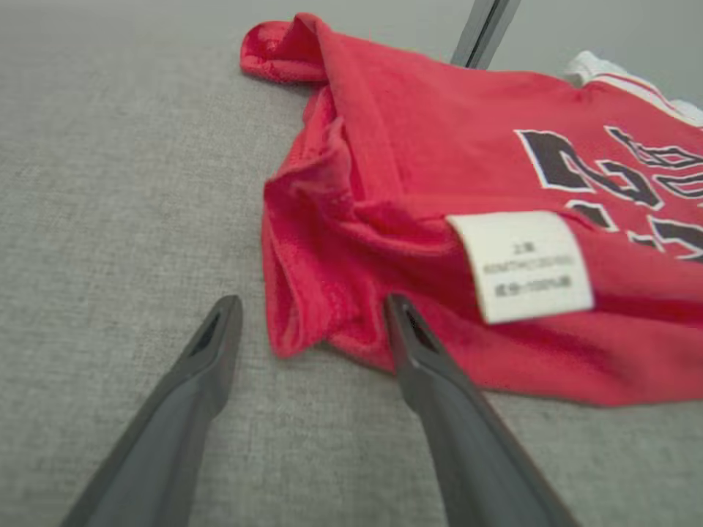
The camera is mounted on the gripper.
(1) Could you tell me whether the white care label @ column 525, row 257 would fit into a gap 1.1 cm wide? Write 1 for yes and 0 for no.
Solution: 0
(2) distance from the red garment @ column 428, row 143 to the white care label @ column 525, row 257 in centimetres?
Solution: 9.1 cm.
